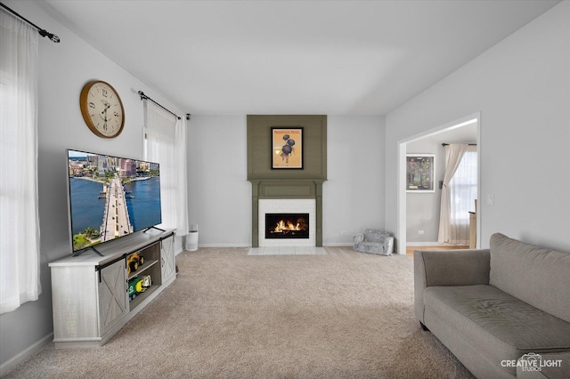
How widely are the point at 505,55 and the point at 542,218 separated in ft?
5.24

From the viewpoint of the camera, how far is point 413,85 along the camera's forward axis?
3.85 meters

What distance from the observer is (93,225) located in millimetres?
2350

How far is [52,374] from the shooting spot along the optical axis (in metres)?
1.87

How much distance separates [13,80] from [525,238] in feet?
14.3

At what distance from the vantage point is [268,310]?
284 cm

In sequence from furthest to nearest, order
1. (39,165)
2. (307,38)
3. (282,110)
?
1. (282,110)
2. (307,38)
3. (39,165)

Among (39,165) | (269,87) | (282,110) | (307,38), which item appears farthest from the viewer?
(282,110)

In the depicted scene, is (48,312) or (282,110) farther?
(282,110)

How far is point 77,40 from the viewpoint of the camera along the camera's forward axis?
2.58 m

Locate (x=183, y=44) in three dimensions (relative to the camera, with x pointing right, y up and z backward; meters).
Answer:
(-1.04, 1.48, -2.71)

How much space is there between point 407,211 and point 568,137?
12.5ft

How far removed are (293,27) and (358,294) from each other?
9.80 feet

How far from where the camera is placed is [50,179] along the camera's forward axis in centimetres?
226

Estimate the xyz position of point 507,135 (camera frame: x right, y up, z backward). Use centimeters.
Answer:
(219, 53, -261)

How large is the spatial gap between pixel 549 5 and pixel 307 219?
14.5 feet

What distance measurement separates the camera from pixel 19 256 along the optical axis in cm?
189

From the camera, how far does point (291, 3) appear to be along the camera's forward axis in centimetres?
208

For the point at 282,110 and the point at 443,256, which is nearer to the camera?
the point at 443,256

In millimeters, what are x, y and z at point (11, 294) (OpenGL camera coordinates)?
(-1899, -726, -1831)

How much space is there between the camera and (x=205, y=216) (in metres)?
5.57

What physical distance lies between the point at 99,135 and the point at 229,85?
1813 millimetres

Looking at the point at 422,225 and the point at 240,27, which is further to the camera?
the point at 422,225
